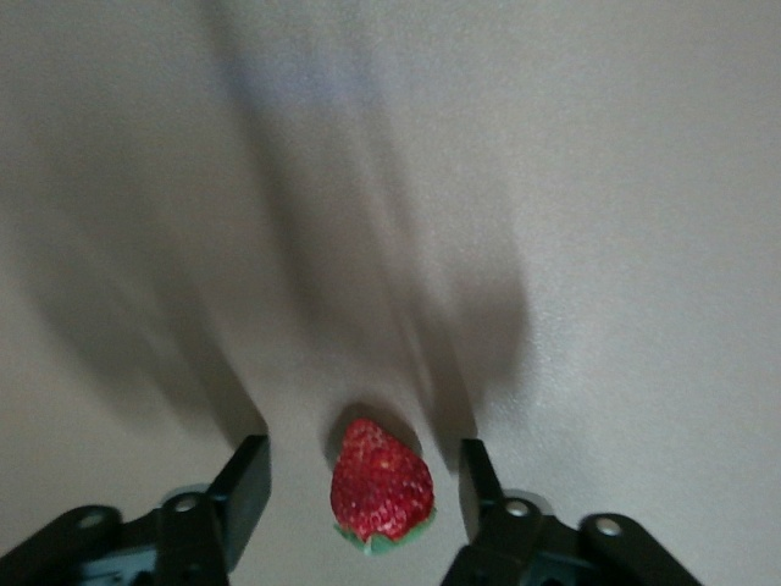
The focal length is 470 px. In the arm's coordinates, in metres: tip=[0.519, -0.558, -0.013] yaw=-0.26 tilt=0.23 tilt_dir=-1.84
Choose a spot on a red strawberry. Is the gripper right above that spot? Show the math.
Red strawberry: pixel (380, 493)
Spot straight below the gripper: (364, 477)
Gap right in the image ≈ 0.007 m
Gap up in the image ≈ 0.016 m (measured parallel to the ground, though from here the point appears below the landing spot)
Image right, in the arm's axes = (cos(yaw), sin(yaw)) = (cos(-0.26), sin(-0.26)) = (0.966, -0.257)
Image up, in the arm's axes = (-sin(yaw), cos(yaw)) = (0.257, 0.966)
Move = gap right · image right + gap up · image up = 0.007 · (0.966, -0.257) + 0.016 · (0.257, 0.966) = (0.011, 0.014) m
Goal = tip + move = (0.519, -0.558) + (0.011, 0.014) = (0.530, -0.544) m
Distance to move = √(0.011² + 0.014²) = 0.018 m
Lined up (within 0.02 m)? 0.018 < 0.02, so yes
